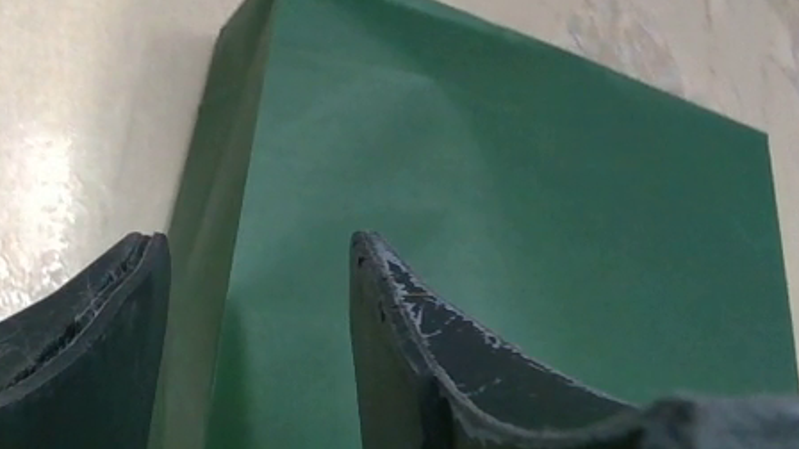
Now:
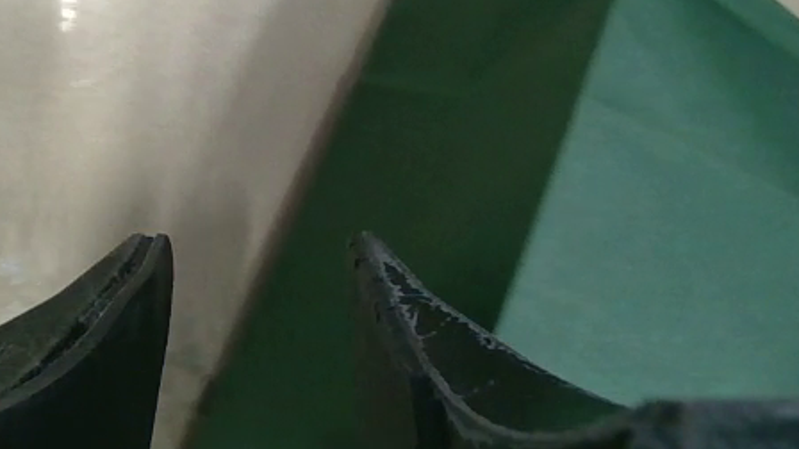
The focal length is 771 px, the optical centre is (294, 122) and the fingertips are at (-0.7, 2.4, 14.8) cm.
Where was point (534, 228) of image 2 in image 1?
[251, 149]
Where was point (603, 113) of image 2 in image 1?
[283, 50]
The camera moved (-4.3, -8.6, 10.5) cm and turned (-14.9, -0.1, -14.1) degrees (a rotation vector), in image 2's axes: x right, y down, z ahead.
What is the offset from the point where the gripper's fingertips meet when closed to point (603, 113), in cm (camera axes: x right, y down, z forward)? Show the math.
Match in image 1: (283, 50)
Lens distortion: small
With the camera's turn undone = (283, 50) rotated by (14.9, 0.1, 14.1) degrees = (328, -160)
Disparity in x = 328 - 603 = -275 px
Pixels from centre = 328 - 294 = 34 px
Depth = (focal length * move right - pixels from centre * move ahead) / disparity = (771 * (-4.3) - 34 * 10.5) / (-275) = (-3315.3 - 357) / (-275) = -3672.3 / (-275) = 13.4 cm
Right of the camera = (x - centre x) * depth / focal length = (603 - 294) * 13.4 / 771 = 5.4 cm
Down from the camera = (y - centre y) * depth / focal length = (113 - 122) * 13.4 / 771 = -0.2 cm
From the fingertips = (right, down, depth) - fingertips = (5.4, -0.2, 13.4) - (-0.7, 2.4, 14.8) = (6.1, -2.6, -1.4) cm
Would the fingertips close on that exact spot? no
